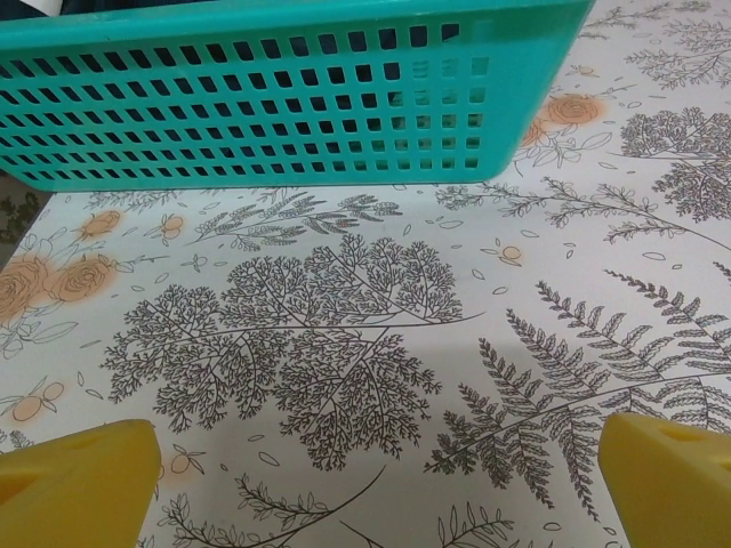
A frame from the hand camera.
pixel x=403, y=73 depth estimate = 0.164 m
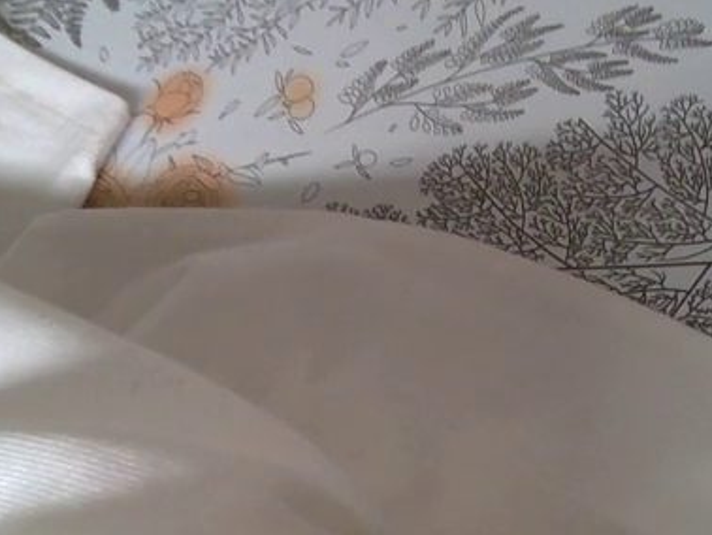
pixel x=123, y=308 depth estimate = 0.223 m
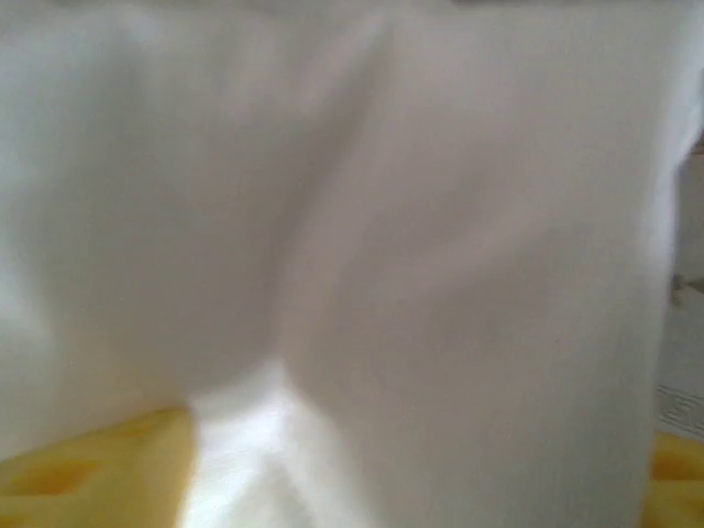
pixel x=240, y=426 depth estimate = 0.093 m
